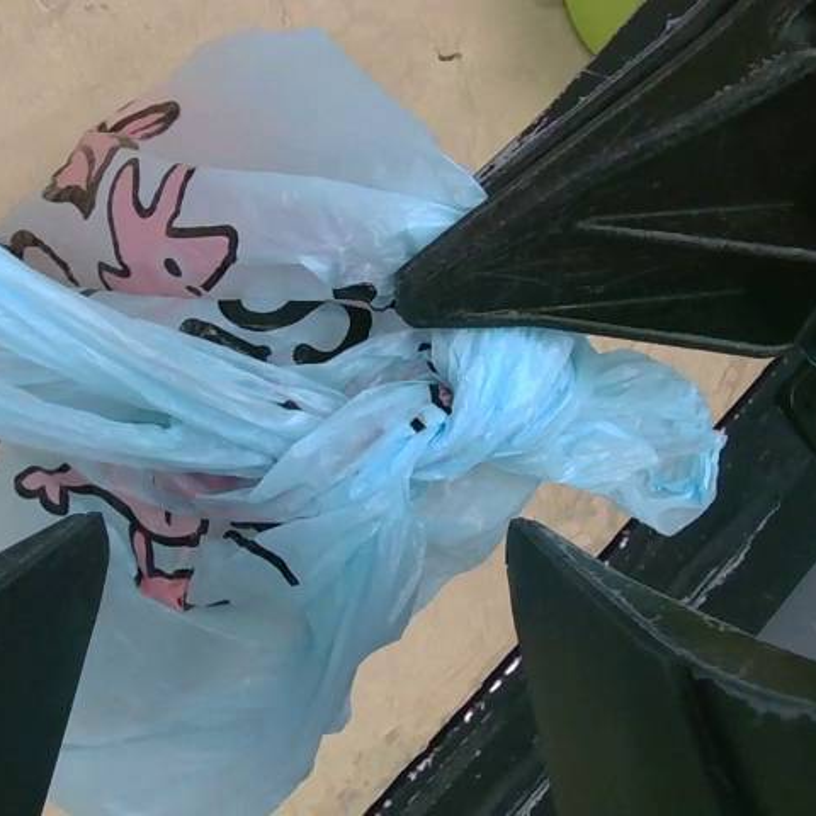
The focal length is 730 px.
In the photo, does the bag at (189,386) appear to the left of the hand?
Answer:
yes
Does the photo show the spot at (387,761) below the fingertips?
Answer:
yes
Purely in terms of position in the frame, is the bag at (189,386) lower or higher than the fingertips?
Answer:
higher
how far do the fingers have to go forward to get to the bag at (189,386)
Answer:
1.7 cm
